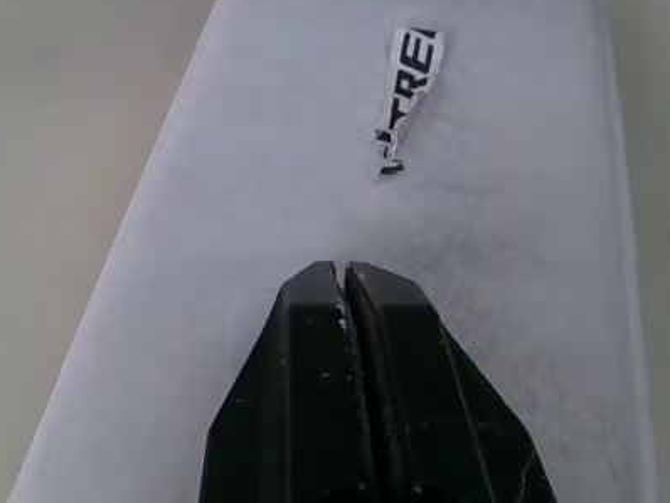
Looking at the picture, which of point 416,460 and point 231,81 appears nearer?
point 416,460

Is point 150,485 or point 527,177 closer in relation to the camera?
point 150,485

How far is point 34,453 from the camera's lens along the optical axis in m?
0.082

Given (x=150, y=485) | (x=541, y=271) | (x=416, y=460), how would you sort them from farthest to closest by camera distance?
(x=541, y=271), (x=150, y=485), (x=416, y=460)

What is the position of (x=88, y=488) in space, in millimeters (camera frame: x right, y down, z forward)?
(-30, 29, 80)

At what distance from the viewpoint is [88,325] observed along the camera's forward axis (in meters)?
0.091

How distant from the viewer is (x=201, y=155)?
4.25 inches

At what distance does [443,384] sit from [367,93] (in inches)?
2.60

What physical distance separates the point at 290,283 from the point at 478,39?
7.0cm

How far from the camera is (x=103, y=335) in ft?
0.298

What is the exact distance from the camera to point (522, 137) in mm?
120

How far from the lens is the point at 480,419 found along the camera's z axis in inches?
2.54

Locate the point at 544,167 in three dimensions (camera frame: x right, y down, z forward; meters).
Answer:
(0.036, -0.015, 0.118)

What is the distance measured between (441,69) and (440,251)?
3.9 centimetres

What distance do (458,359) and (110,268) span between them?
0.054 meters

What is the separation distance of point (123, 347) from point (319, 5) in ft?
0.250

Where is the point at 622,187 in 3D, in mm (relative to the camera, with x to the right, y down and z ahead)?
(55, -12, 132)

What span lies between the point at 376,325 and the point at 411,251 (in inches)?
1.18

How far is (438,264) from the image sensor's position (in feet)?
0.337

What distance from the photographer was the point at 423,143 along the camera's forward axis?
0.115 meters

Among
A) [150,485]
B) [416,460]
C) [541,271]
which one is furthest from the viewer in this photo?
[541,271]

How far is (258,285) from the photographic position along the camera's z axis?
0.098 meters

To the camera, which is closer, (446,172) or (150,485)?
(150,485)
